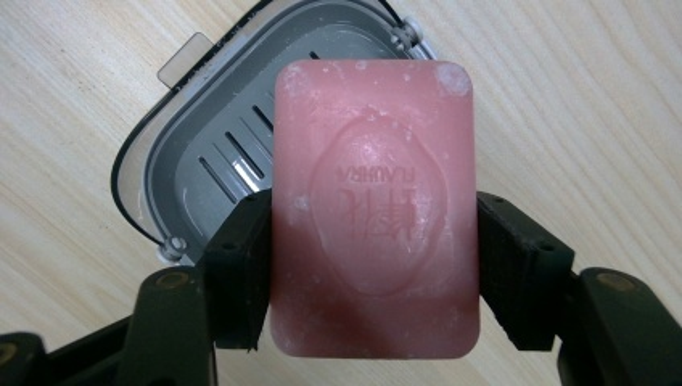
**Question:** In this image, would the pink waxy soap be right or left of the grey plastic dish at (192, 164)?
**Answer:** right

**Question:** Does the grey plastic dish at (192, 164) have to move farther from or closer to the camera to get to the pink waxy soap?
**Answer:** closer

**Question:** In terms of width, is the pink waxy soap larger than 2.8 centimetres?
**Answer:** yes

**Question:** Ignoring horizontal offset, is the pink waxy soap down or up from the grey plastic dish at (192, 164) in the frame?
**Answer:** down

